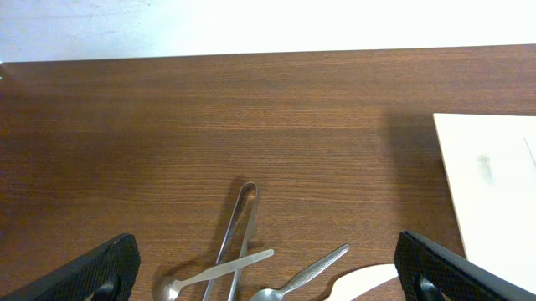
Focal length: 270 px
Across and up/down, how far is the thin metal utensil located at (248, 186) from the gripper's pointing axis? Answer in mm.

left 26, down 117

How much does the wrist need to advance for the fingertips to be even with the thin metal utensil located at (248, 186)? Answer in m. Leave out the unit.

0.215

